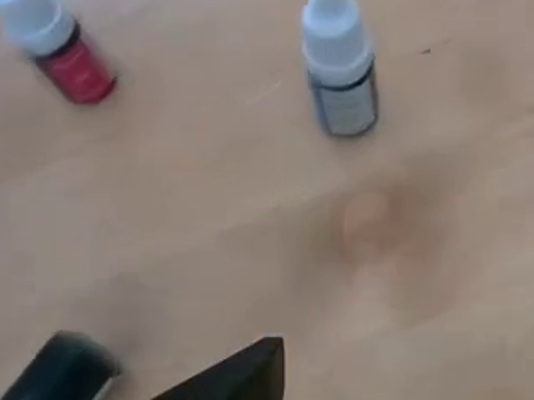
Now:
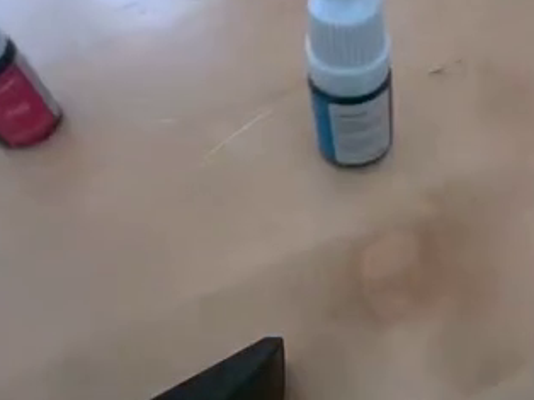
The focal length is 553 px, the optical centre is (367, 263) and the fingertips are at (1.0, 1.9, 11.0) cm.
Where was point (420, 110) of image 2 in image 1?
[406, 87]
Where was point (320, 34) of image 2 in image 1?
[312, 41]
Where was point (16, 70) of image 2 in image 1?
[81, 45]
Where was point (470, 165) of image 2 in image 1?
[441, 138]
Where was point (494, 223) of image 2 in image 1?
[453, 188]
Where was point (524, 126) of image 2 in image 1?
[493, 105]
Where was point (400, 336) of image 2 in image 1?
[367, 275]
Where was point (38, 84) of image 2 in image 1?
[98, 53]
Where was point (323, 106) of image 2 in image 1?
[318, 91]
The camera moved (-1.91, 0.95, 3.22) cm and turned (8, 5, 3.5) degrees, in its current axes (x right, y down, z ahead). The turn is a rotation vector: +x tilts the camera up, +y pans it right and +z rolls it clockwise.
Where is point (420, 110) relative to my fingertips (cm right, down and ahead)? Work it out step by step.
In image 1: (406, 87)
Lens distortion: small
With the camera's turn undone = (406, 87) rotated by (-8, -5, -3.5) degrees = (349, 169)
Disparity in x = 349 - 420 = -71 px
Pixels from centre = 349 - 367 = -18 px
Depth = (focal length × move right - pixels from centre × move ahead) / disparity = (553 × (-1.91) - (-18) × 3.22) / (-71) = (-1056.23 - (-57.96)) / (-71) = -998.27 / (-71) = 14.1 cm
Right of the camera = (x - centre x) × depth / focal length = (420 - 367) × 14.1 / 553 = 1.4 cm
Down from the camera = (y - centre y) × depth / focal length = (110 - 263) × 14.1 / 553 = -3.9 cm
Offset = (right, down, depth) - fingertips = (1.4, -3.9, 14.1) - (1.0, 1.9, 11.0) = (0.4, -5.8, 3.1) cm
If I closed now, would that point be between the fingertips? no
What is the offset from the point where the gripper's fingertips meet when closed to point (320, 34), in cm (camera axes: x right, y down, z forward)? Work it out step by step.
In image 1: (312, 41)
Lens distortion: small
With the camera's turn undone = (312, 41) rotated by (-8, -5, -3.5) degrees = (255, 129)
Disparity in y = 129 - 34 = 95 px
Pixels from centre = 129 - 263 = -134 px
Depth = (focal length × move down - pixels from centre × move ahead) / disparity = (553 × 0.95 - (-134) × 3.22) / 95 = (525.35 - (-431.48)) / 95 = 956.83 / 95 = 10.1 cm
Right of the camera = (x - centre x) × depth / focal length = (320 - 367) × 10.1 / 553 = -0.9 cm
Down from the camera = (y - centre y) × depth / focal length = (34 - 263) × 10.1 / 553 = -4.2 cm
Offset = (right, down, depth) - fingertips = (-0.9, -4.2, 10.1) - (1.0, 1.9, 11.0) = (-1.9, -6.1, -0.9) cm
If I closed now, would that point be between the fingertips? no
